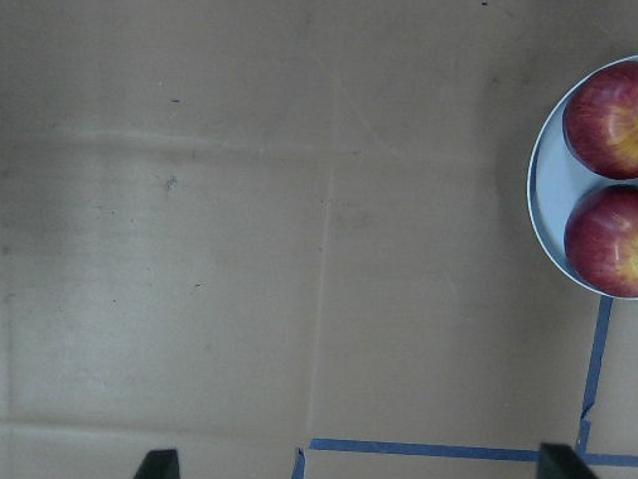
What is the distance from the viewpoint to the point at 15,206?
17.46 inches

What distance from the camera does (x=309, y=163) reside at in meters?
0.45

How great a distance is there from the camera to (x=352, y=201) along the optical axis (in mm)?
455

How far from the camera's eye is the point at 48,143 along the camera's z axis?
1.435 feet

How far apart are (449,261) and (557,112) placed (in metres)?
0.14

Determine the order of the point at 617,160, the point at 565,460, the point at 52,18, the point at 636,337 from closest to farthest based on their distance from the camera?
the point at 565,460 → the point at 617,160 → the point at 52,18 → the point at 636,337

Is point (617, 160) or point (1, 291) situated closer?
point (617, 160)

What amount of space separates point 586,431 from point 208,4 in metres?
0.46

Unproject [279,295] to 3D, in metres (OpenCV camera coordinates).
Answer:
(-0.032, 0.045, 0.464)

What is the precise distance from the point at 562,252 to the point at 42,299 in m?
0.41

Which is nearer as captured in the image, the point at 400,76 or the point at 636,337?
the point at 400,76

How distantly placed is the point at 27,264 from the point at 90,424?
0.14 meters

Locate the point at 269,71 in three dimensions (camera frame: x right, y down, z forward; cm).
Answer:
(-3.7, -12.5, 43.6)

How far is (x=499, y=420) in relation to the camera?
49.0 centimetres

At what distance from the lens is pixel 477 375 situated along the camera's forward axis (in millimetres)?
483

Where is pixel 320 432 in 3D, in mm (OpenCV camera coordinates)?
(2, 161, 484)

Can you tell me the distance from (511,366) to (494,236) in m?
0.11

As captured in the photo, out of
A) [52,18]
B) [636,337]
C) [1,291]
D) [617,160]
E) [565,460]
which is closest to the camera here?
[565,460]

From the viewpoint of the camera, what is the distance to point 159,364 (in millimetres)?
469

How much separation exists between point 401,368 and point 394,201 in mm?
138

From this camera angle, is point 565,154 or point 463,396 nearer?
point 565,154

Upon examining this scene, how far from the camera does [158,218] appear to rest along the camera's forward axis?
0.45 meters

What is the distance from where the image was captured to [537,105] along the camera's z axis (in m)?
0.45
